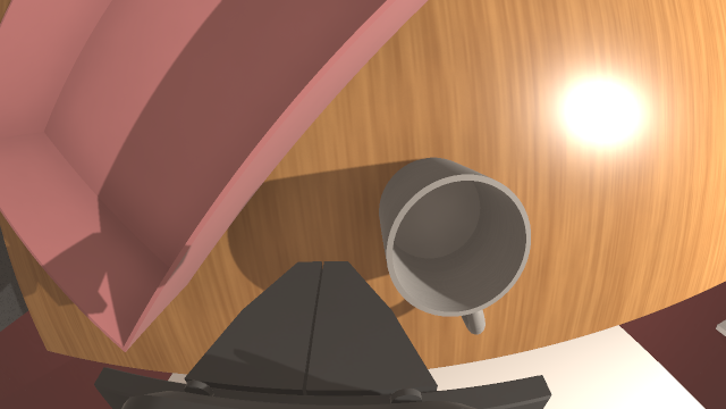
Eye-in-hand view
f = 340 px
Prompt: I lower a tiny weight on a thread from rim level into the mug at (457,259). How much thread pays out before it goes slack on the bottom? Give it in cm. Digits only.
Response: 7.0

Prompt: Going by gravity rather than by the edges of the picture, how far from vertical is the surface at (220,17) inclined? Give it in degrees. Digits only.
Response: 90

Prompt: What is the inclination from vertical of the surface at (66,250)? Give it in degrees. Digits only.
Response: 0

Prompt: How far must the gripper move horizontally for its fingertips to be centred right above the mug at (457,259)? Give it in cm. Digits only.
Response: 6.2

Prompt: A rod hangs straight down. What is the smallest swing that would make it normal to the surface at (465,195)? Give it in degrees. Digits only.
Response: 0

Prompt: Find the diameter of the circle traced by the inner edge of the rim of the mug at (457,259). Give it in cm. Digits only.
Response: 6.8

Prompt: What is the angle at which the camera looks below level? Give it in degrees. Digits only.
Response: 76

